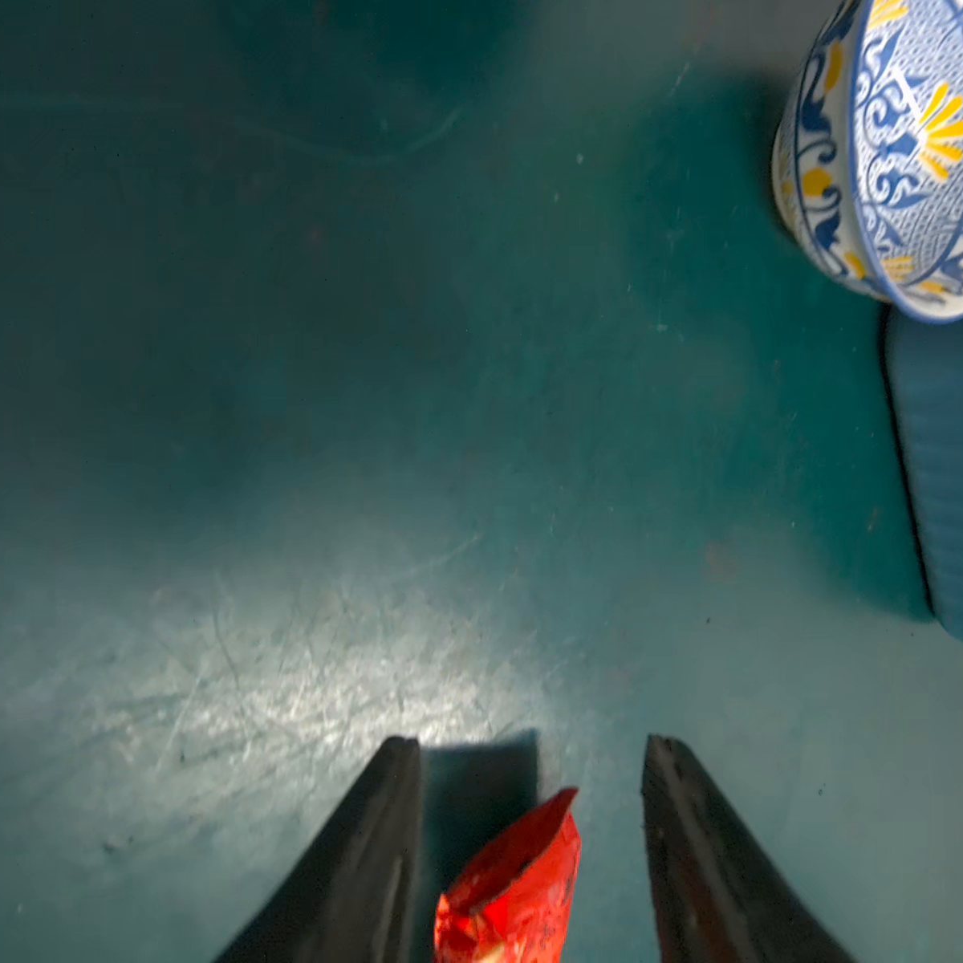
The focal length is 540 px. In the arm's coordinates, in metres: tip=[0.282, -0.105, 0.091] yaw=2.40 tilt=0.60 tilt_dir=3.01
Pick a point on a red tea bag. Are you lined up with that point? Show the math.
Red tea bag: pixel (503, 914)
Going straight down, the gripper lands at: (408, 609)
Offset right in the picture ≈ 0.016 m
Offset up in the picture ≈ -0.081 m
Picture right, in the arm's axes = (cos(yaw), sin(yaw)) = (cos(2.40), sin(2.40)) = (-0.737, 0.675)
Picture up, in the arm's axes = (-sin(yaw), cos(yaw)) = (-0.675, -0.737)
Move = offset right × picture right + offset up × picture up = 0.016 × (-0.737, 0.675) + (-0.081) × (-0.675, -0.737) = (0.043, 0.070) m
New position = tip + move = (0.282, -0.105) + (0.043, 0.070) = (0.325, -0.035) m
Length of the move = √(0.043² + 0.070²) = 0.082 m
Lined up (within 0.02 m)? 0.082 ≥ 0.02, so no
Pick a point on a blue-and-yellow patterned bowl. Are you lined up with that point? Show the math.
Blue-and-yellow patterned bowl: pixel (915, 132)
Going straight down, the gripper lands at: (408, 609)
Offset right in the picture ≈ 0.191 m
Offset up in the picture ≈ 0.153 m
Picture right, in the arm's axes = (cos(yaw), sin(yaw)) = (cos(2.40), sin(2.40)) = (-0.737, 0.675)
Picture up, in the arm's axes = (-sin(yaw), cos(yaw)) = (-0.675, -0.737)
Move = offset right × picture right + offset up × picture up = 0.191 × (-0.737, 0.675) + 0.153 × (-0.675, -0.737) = (-0.244, 0.016) m
New position = tip + move = (0.282, -0.105) + (-0.244, 0.016) = (0.038, -0.089) m
Length of the move = √((-0.244)² + 0.016²) = 0.245 m
Lined up (within 0.02 m)? 0.245 ≥ 0.02, so no
